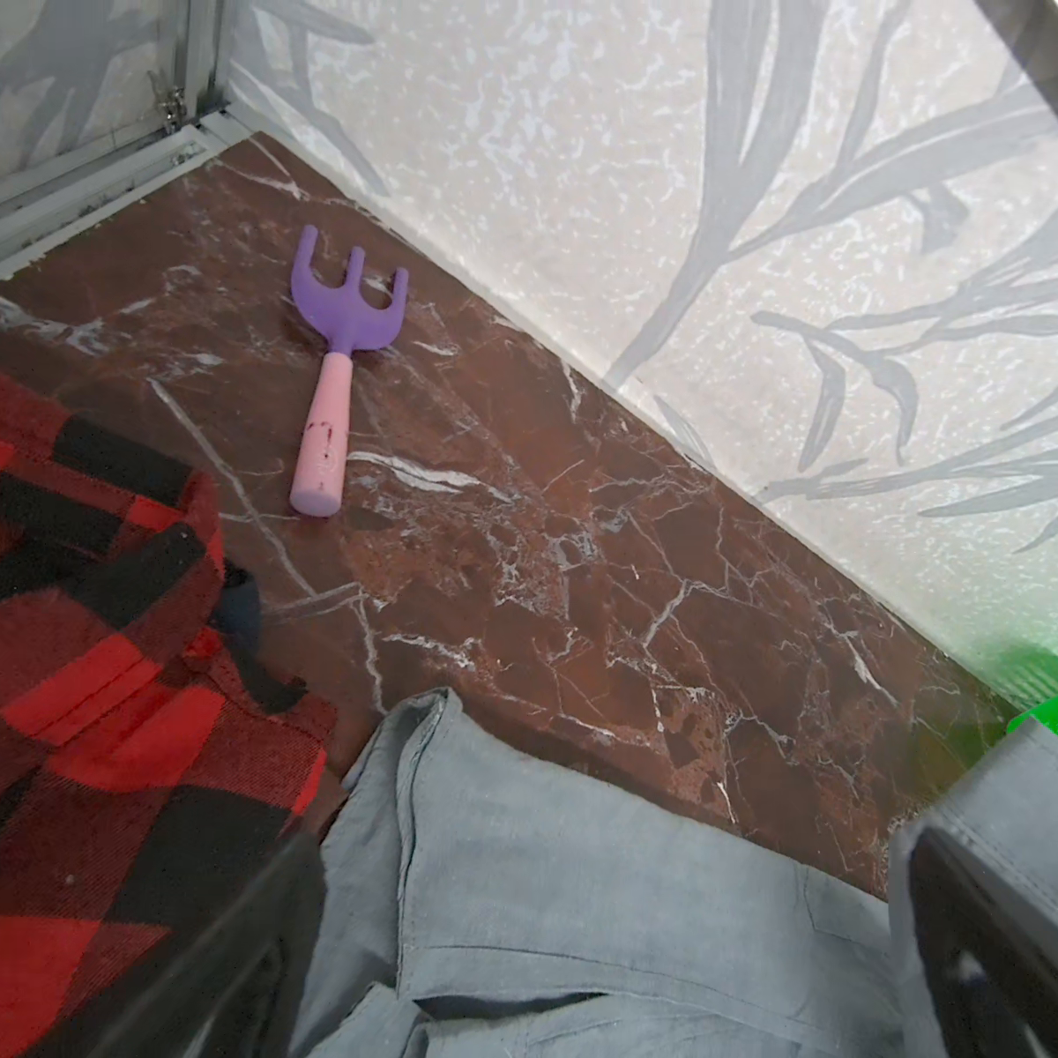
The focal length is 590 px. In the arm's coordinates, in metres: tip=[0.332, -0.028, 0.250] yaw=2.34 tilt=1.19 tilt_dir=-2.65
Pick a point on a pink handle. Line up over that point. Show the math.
Pink handle: at (338, 367)
Spot straight below the gripper: (287, 950)
Error right in the image ≈ -0.060 m (measured in the arm's xy plane; from this camera angle, the point appears right of the landing spot)
Error up in the image ≈ 0.280 m
Image right, in the arm's axes = (cos(yaw), sin(yaw)) = (cos(2.34), sin(2.34)) = (-0.696, 0.718)
Image up, in the arm's axes = (-sin(yaw), cos(yaw)) = (-0.718, -0.696)
Move = error right × image right + error up × image up = -0.060 × (-0.696, 0.718) + 0.280 × (-0.718, -0.696) = (-0.159, -0.238) m
Goal = tip + move = (0.332, -0.028) + (-0.159, -0.238) = (0.173, -0.266) m
Length of the move = √((-0.159)² + (-0.238)²) = 0.286 m
Lined up before the move (within 0.02 m)? 0.286 ≥ 0.02, so no
